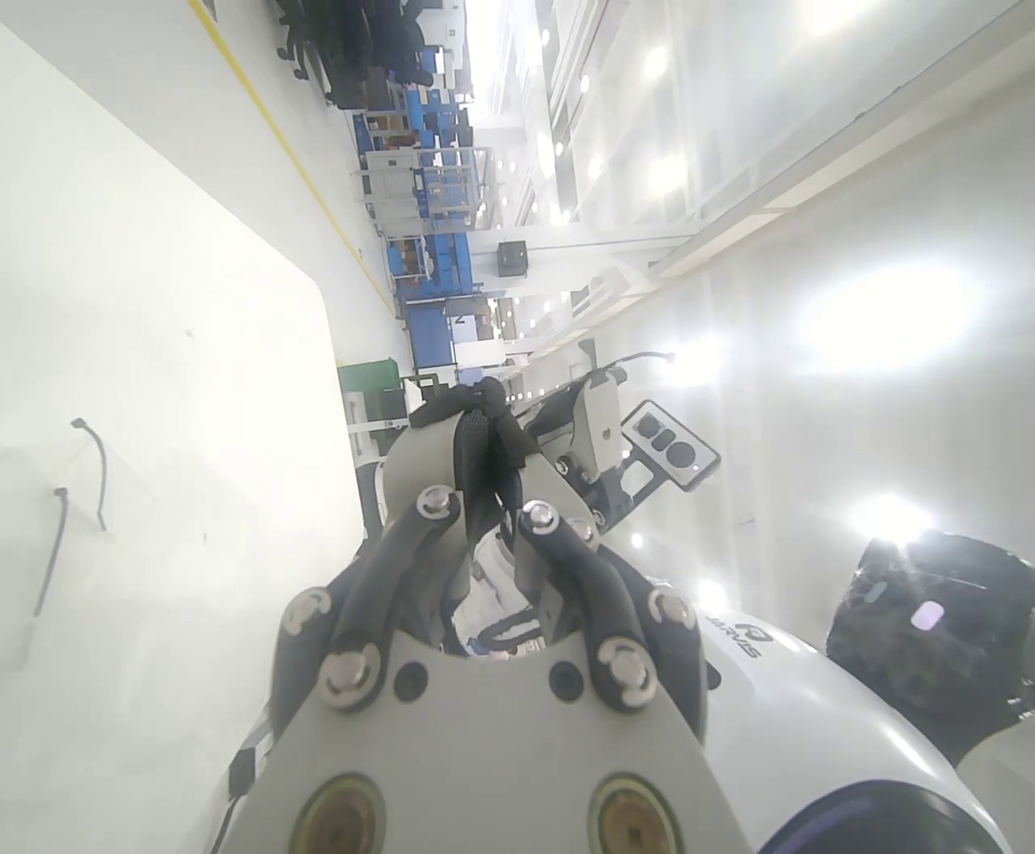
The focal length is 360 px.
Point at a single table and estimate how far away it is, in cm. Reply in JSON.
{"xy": [162, 243], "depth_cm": 35.6}
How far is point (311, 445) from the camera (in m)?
0.627
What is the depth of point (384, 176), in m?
4.441
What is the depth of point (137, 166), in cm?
33.7
